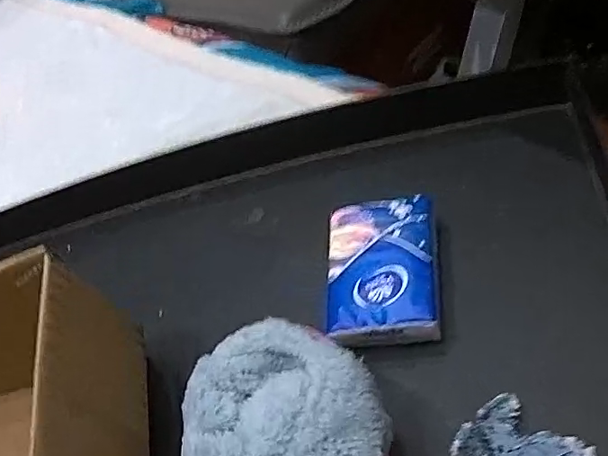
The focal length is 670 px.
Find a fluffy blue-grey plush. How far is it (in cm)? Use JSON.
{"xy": [285, 421], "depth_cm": 23.7}
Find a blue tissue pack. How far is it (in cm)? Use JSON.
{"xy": [385, 242], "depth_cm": 30.7}
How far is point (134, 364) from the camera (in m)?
0.302
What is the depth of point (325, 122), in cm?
35.3
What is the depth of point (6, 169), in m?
0.493
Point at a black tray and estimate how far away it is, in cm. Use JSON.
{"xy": [210, 237], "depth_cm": 37.2}
